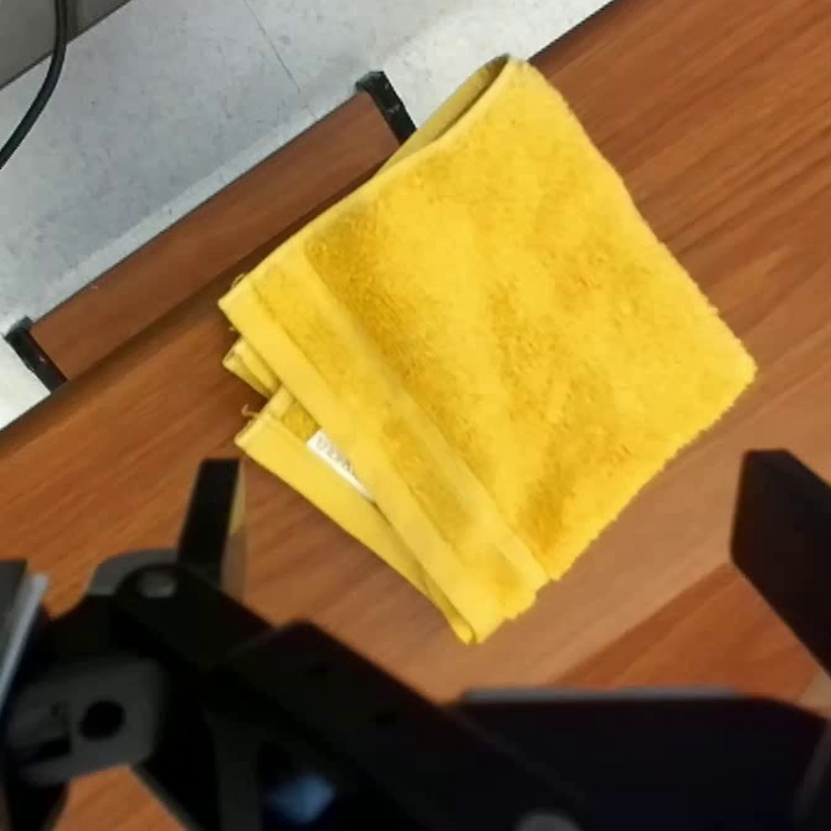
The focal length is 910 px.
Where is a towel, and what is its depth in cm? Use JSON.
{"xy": [488, 350], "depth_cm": 37.6}
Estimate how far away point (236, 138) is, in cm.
105.0
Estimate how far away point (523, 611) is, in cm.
42.9
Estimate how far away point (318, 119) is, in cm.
105.5
